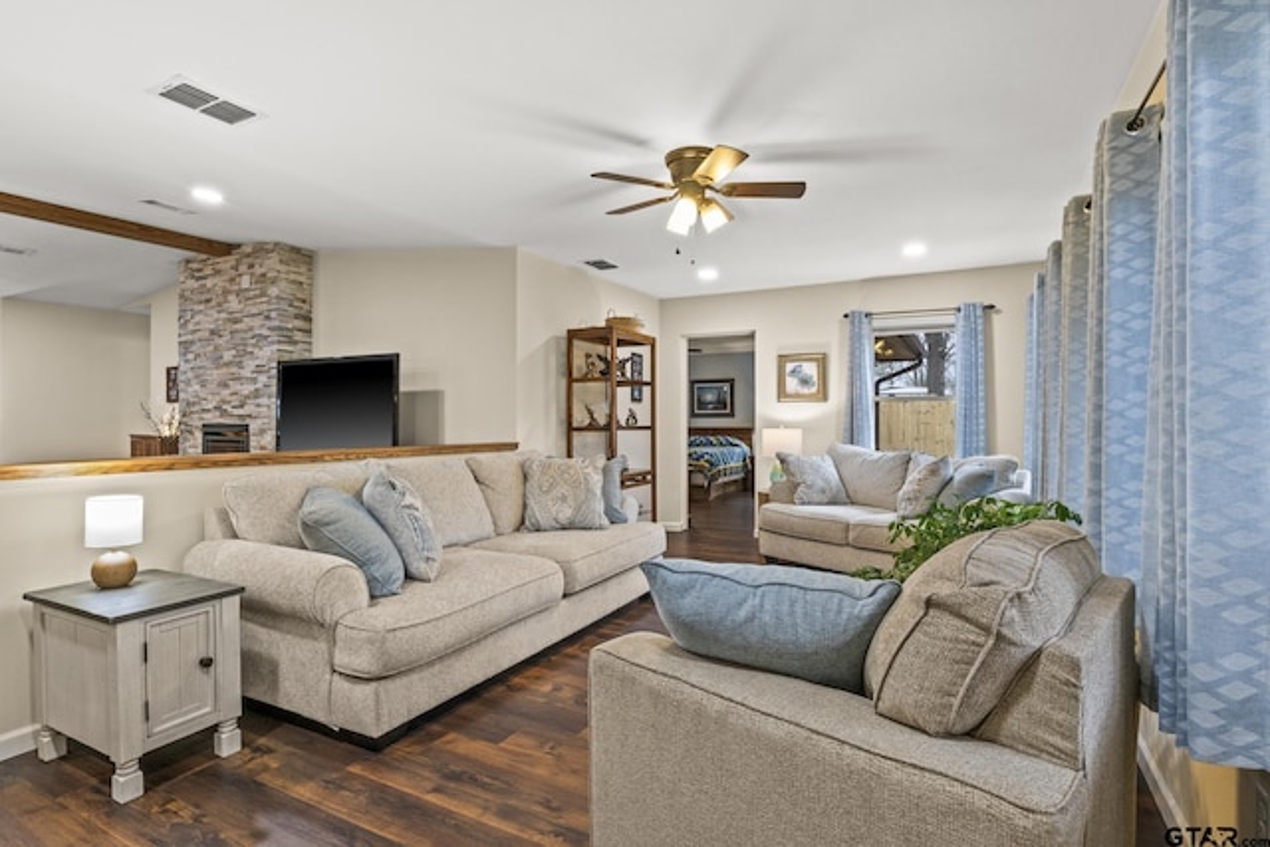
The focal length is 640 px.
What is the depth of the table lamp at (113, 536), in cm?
226.8
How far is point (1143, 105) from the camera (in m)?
1.94
